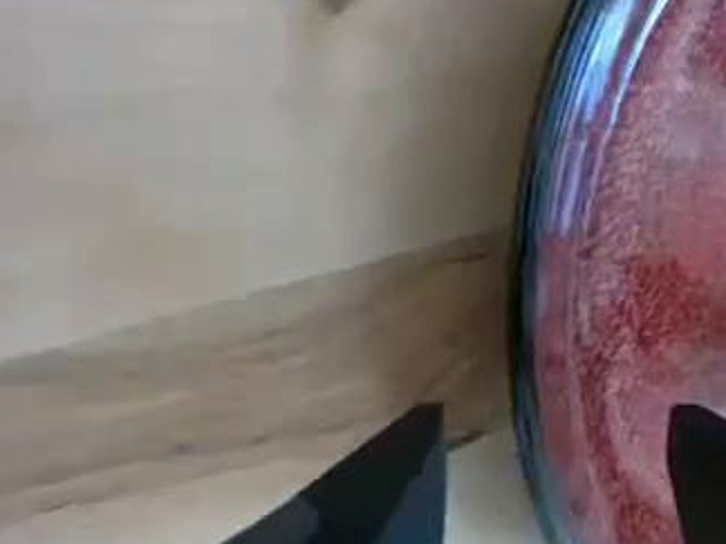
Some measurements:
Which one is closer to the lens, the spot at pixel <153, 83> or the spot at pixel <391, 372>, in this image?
spot at pixel <153, 83>
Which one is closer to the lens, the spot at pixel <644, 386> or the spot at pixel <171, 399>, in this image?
spot at pixel <171, 399>
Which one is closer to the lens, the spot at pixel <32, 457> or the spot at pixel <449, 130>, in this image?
spot at pixel <32, 457>
